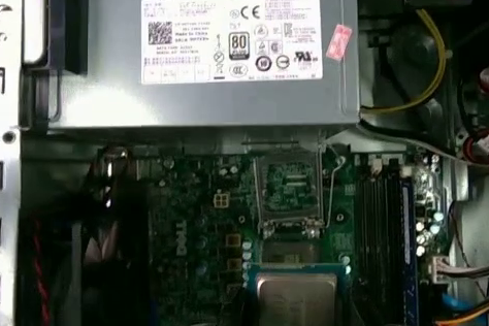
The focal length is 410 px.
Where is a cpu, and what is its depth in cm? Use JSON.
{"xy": [294, 315], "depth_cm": 15.0}
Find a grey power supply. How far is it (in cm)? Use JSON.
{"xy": [218, 33], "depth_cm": 17.6}
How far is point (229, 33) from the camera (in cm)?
17.6
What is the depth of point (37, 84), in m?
0.171
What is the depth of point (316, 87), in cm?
17.5
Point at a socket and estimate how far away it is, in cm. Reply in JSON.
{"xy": [290, 189], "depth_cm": 31.3}
